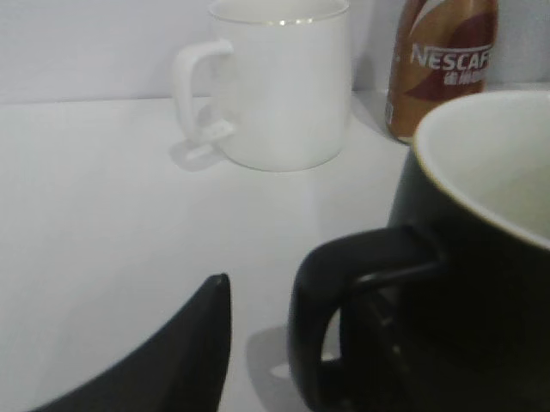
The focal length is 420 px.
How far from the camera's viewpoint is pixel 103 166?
0.866ft

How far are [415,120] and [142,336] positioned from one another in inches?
7.90

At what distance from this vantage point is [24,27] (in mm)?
321

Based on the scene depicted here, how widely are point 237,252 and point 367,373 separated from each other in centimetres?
11.2

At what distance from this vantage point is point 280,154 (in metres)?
0.248

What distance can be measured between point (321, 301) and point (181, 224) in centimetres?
13.6

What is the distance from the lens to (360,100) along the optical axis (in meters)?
0.346

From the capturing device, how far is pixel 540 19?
34.4cm

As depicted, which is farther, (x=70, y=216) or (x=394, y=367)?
(x=70, y=216)

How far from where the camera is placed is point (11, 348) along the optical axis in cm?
15.5

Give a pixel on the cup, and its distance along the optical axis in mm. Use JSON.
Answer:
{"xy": [481, 249], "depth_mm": 80}

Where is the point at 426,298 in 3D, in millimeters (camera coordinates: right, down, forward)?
(34, 24, 97)

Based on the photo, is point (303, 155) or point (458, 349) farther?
point (303, 155)

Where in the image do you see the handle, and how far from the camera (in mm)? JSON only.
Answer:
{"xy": [344, 293], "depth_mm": 91}

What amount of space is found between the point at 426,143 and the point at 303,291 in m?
0.051

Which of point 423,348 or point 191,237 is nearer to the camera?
point 423,348

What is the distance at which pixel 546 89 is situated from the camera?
35.8 centimetres

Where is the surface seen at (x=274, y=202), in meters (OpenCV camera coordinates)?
(0.000, 0.006, 0.227)

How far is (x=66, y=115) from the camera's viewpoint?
0.329 m
